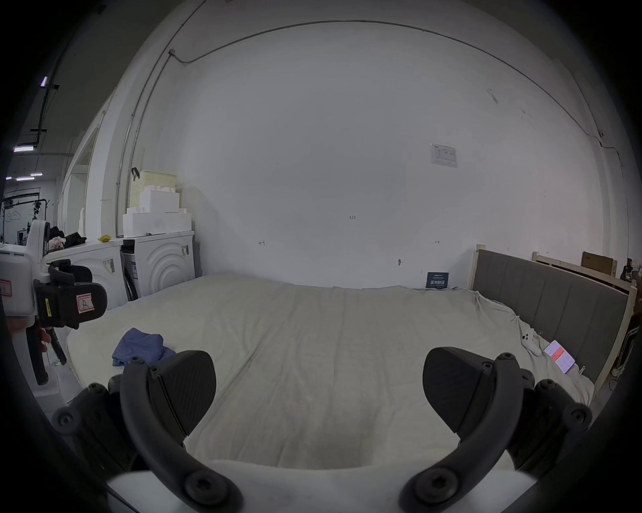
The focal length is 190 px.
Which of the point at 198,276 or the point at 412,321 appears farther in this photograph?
the point at 198,276

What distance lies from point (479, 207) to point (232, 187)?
1919mm

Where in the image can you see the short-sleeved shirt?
[140, 346]

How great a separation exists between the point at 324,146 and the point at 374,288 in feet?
3.413

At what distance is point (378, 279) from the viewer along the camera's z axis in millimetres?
1273

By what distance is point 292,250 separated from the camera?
133.3cm

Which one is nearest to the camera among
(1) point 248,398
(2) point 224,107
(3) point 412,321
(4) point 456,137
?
(1) point 248,398

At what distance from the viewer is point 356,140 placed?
1.154m

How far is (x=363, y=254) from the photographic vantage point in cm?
126.5

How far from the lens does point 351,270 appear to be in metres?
1.291

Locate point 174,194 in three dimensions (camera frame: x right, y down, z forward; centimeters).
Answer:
(-111.6, -47.5, 111.4)

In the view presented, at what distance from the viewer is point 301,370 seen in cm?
47.0

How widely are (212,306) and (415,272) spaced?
1.261 metres

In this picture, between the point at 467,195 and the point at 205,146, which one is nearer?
the point at 467,195

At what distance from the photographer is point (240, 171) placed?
1308mm

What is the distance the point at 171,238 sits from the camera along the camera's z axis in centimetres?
108.7

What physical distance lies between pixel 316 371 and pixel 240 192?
1.339 metres

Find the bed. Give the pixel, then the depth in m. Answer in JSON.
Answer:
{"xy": [313, 348], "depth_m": 0.578}

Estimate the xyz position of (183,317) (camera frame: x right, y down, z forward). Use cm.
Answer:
(-59.5, 26.1, 65.6)
